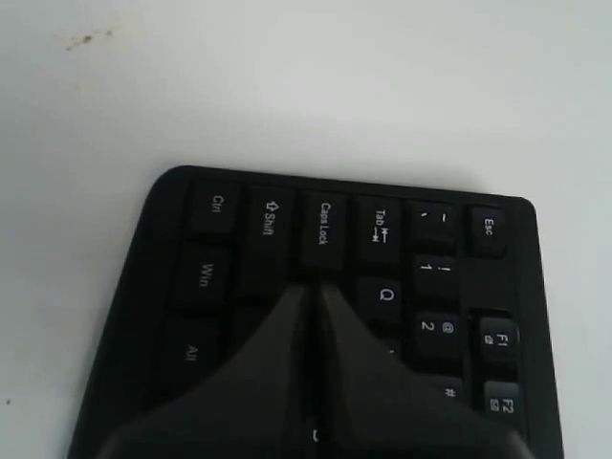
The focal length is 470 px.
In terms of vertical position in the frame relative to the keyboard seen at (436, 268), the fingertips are further down.
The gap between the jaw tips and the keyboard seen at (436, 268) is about 56 mm.
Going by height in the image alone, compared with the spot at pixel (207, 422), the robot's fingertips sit higher.
